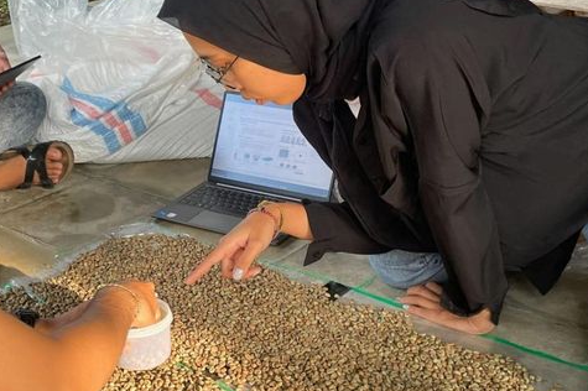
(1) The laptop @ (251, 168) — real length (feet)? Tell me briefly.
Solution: Roughly 0.9 ft at its longest.
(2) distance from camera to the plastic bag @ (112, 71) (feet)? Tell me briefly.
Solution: About 7.4 ft from the camera.
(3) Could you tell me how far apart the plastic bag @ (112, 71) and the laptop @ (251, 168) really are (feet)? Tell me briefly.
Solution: Straight line: 1.4 ft.
